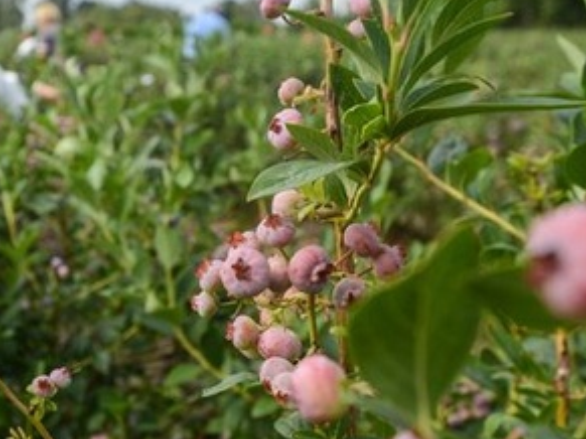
How far into the scene is the green leaf at x=419, y=329, counting from the camera? Tell me briefly.

Around 13.5 centimeters.

